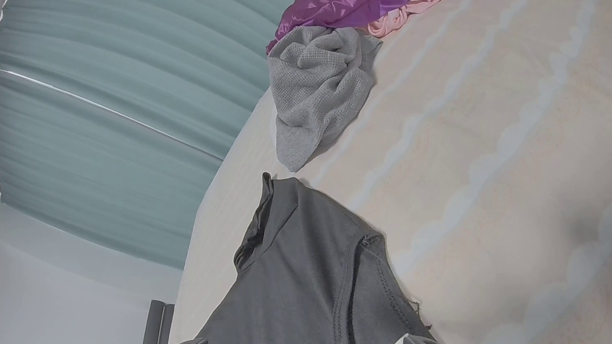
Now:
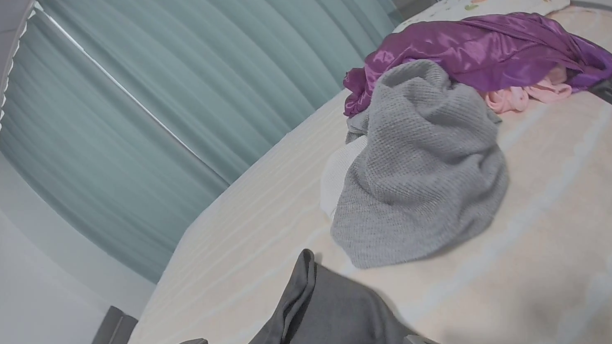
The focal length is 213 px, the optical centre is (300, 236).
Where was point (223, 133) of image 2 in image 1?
[205, 116]
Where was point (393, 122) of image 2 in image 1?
[279, 79]
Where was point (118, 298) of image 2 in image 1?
[156, 291]
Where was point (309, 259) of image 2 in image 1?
[268, 178]
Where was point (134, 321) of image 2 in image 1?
[173, 306]
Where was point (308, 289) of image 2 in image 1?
[270, 195]
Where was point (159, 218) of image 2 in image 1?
[172, 209]
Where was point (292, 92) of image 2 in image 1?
[256, 60]
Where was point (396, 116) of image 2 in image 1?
[279, 75]
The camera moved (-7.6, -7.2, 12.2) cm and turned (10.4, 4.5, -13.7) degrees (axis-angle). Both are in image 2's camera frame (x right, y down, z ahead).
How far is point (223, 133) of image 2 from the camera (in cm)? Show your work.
Match in image 1: (205, 116)
Lens distortion: too large to triangulate
Depth by eye ~ 124.7 cm
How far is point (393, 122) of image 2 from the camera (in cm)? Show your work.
Match in image 1: (279, 79)
Lens distortion: too large to triangulate
Depth by eye ~ 14.8 cm
